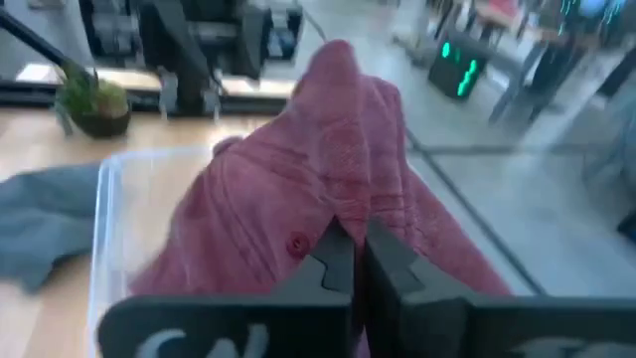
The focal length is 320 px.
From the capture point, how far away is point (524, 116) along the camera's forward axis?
352.8cm

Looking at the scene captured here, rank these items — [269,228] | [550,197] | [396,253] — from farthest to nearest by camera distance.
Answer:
[550,197], [269,228], [396,253]

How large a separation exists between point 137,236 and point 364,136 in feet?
1.422

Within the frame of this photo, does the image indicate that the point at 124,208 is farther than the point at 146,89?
No

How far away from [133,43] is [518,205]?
2566 mm

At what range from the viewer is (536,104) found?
3.518m

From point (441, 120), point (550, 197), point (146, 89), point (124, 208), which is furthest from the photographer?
point (441, 120)

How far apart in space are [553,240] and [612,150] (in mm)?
1285

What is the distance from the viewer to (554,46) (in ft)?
10.285

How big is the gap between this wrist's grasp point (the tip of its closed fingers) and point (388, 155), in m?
0.030

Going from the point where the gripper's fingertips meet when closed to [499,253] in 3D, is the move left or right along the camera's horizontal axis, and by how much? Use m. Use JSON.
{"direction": "right", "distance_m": 1.033}

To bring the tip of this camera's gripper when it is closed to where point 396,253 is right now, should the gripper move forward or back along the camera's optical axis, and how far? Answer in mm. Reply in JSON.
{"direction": "back", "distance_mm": 32}

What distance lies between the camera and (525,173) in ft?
8.688

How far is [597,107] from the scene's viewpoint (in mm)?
3833

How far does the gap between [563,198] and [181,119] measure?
9.354 feet

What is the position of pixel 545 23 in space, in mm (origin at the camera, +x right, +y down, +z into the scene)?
(2205, -1511, 3136)

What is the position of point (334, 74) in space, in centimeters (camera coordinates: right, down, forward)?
(0.6, -3.7, 11.5)

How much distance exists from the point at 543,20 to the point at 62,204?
4.023 metres

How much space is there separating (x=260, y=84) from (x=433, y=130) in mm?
2296

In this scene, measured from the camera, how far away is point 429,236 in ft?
0.402

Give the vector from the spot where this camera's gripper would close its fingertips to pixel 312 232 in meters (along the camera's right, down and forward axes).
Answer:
(-0.013, -0.001, 0.000)

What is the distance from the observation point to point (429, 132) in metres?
2.778

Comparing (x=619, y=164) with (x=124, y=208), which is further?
(x=619, y=164)

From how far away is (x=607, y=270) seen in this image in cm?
197.1

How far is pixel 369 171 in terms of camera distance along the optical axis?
10.2 centimetres

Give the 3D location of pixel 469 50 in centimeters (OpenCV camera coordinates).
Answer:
(149.9, -127.6, 321.5)

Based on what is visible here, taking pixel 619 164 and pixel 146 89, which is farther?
pixel 619 164
